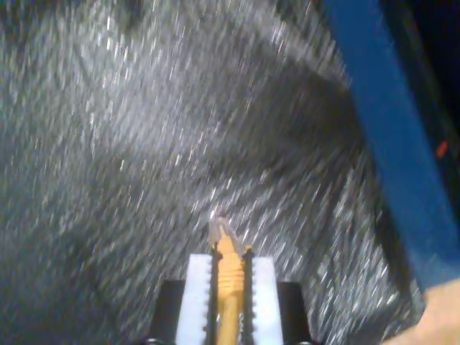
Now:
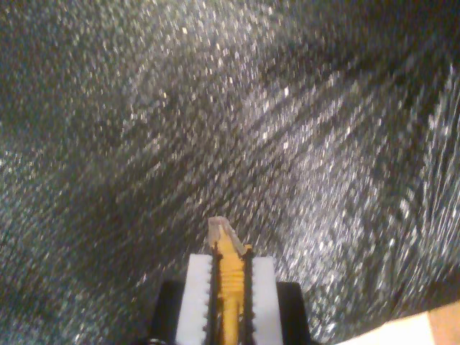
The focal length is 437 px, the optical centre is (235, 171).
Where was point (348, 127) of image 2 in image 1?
[277, 210]
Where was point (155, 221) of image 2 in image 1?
[117, 285]
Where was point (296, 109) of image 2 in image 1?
[237, 195]
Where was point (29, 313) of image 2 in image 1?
out of view
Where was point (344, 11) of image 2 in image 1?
[273, 125]
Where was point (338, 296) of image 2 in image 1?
out of view
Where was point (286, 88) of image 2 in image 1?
[230, 178]
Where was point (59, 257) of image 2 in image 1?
[28, 317]
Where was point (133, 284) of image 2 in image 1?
[93, 343]
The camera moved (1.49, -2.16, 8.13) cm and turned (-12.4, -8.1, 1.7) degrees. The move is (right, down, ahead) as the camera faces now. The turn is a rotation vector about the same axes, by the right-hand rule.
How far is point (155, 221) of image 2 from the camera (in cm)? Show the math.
In image 1: (117, 285)
Lens distortion: small
With the camera's turn undone = (117, 285) rotated by (12.4, 8.1, -1.7) degrees = (186, 188)
Parallax in y = 188 - 221 = -33 px
Pixels from centre = 188 - 171 = 17 px
Depth = (focal length * move down - pixels from centre * move ahead) / parallax = (437 * (-2.16) - 17 * 8.13) / (-33) = (-943.92 - 138.21) / (-33) = -1082.13 / (-33) = 32.8 cm
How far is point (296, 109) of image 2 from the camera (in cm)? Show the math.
In image 1: (237, 195)
Lens distortion: small
With the camera's turn undone = (237, 195) rotated by (12.4, 8.1, -1.7) degrees = (299, 98)
Parallax in y = 98 - 109 = -11 px
Pixels from centre = 98 - 171 = -73 px
Depth = (focal length * move down - pixels from centre * move ahead) / parallax = (437 * (-2.16) - (-73) * 8.13) / (-11) = (-943.92 - (-593.49)) / (-11) = -350.43 / (-11) = 31.9 cm
